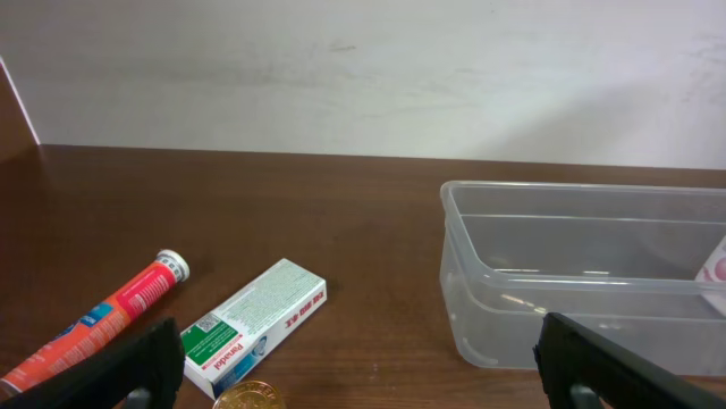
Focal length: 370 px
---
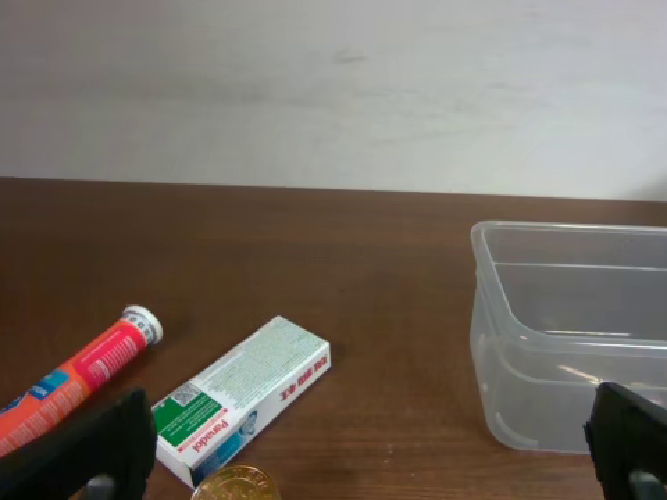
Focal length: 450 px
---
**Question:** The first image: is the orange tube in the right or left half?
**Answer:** left

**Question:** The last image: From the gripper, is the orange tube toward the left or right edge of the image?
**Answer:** left

